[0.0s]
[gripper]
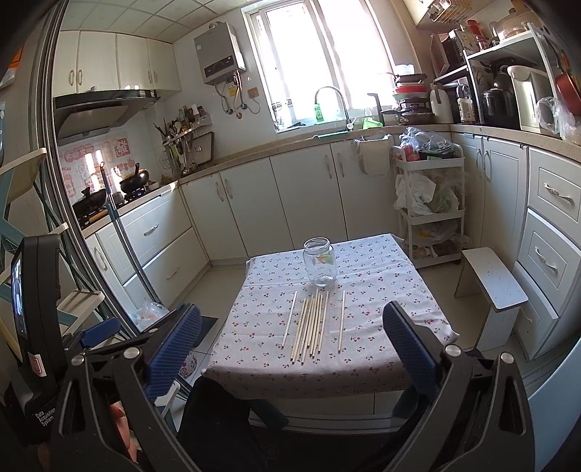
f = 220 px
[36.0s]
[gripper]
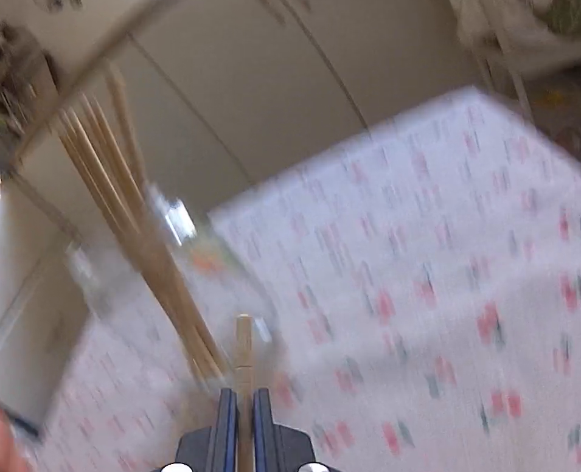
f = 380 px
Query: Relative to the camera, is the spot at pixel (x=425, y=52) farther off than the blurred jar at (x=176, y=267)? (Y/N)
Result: Y
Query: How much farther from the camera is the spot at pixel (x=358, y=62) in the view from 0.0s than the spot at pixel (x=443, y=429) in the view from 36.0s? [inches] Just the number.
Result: 47.2
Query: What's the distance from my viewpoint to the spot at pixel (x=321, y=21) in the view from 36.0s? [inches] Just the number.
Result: 30.6
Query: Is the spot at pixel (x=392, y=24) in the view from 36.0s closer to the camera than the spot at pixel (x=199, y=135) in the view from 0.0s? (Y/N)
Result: Y
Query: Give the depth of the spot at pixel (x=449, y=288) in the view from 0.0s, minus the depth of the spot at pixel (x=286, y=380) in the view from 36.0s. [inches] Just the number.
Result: 28.9
